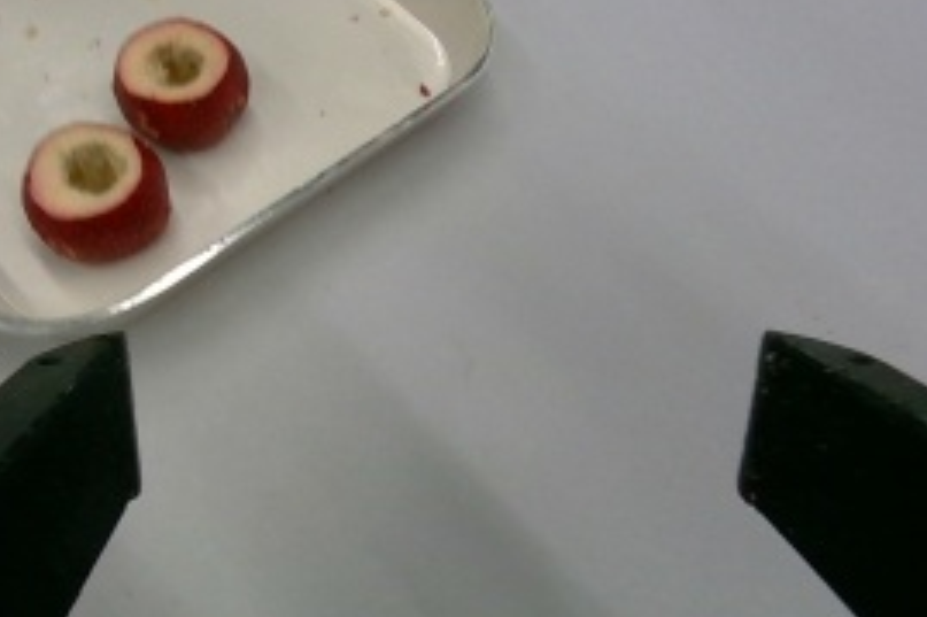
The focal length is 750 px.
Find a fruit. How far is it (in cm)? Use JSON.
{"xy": [180, 77], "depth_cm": 17.8}
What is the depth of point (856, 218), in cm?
19.8
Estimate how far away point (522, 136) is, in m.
0.202
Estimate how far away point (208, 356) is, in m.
0.166
